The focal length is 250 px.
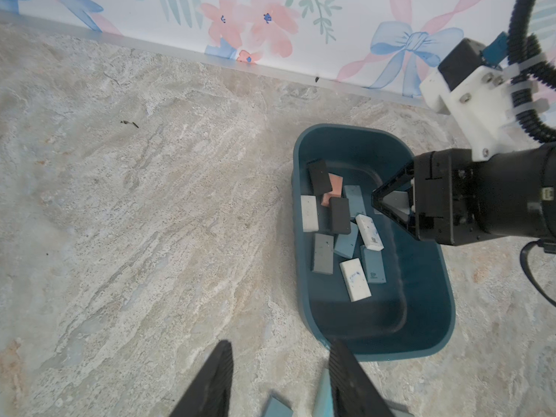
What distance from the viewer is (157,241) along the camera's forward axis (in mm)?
287

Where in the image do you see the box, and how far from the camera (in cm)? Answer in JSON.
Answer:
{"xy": [387, 353], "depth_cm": 22.6}

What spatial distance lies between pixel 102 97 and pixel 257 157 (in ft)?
0.72

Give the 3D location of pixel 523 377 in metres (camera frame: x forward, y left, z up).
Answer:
(0.311, -0.309, -0.198)

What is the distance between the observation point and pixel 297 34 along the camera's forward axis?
15.56 inches

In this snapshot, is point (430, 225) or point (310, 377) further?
point (310, 377)

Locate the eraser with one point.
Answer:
(398, 200)

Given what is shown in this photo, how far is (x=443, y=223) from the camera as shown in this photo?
7.15 inches

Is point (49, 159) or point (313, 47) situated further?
point (313, 47)

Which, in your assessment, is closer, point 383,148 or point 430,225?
point 430,225

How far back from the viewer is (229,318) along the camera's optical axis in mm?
273

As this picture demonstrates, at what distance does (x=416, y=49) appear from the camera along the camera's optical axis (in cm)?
40.9

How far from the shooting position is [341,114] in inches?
16.19

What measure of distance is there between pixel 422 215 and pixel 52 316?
0.35 metres

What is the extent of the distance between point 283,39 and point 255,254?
0.32m

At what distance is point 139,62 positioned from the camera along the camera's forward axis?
14.61 inches

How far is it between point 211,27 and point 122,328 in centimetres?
40.2

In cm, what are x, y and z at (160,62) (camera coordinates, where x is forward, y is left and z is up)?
(37.9, 17.6, 20.5)

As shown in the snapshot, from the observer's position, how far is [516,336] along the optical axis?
32.8 centimetres
